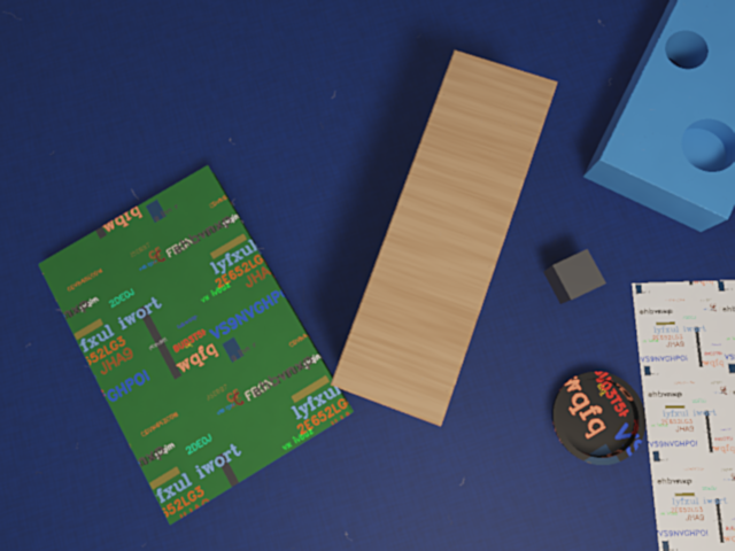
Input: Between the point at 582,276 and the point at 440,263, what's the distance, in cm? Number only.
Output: 12.3
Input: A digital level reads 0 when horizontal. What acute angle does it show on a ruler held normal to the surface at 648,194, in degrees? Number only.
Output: 0
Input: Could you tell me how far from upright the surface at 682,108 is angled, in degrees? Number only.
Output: 90
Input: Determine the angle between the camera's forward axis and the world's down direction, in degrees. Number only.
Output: 10
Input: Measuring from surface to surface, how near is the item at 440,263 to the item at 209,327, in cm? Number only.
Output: 0.4
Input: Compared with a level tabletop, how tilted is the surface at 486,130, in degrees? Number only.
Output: 0
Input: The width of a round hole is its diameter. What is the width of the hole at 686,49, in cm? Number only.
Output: 3.0
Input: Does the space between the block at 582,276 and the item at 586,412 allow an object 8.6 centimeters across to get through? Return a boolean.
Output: false
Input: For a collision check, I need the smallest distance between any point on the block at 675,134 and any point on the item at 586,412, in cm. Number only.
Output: 12.7
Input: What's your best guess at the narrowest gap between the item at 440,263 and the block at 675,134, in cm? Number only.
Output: 5.1
